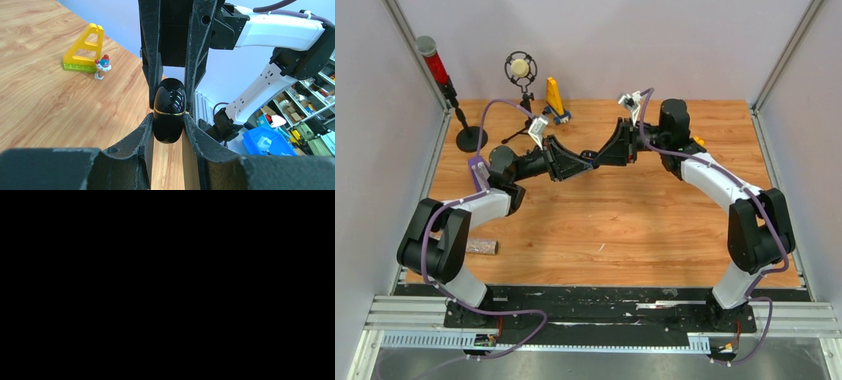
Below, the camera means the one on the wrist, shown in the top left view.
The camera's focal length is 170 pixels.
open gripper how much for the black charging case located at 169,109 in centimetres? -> about 2.1 cm
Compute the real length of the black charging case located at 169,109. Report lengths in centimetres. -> about 4.7 cm
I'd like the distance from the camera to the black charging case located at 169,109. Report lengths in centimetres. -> about 11.1 cm
